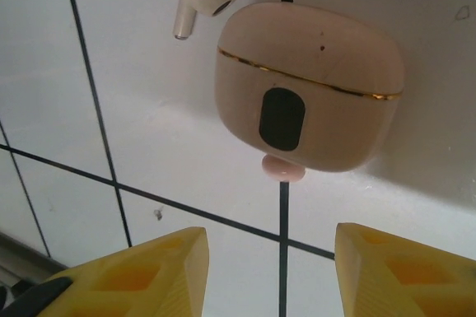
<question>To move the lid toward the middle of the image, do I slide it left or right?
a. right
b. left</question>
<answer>b. left</answer>
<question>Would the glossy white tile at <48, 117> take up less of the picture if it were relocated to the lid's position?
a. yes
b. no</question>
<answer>b. no</answer>
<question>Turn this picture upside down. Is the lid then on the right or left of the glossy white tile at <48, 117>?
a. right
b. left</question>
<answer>b. left</answer>
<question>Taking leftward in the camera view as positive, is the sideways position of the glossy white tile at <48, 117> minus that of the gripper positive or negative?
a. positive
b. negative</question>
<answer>a. positive</answer>
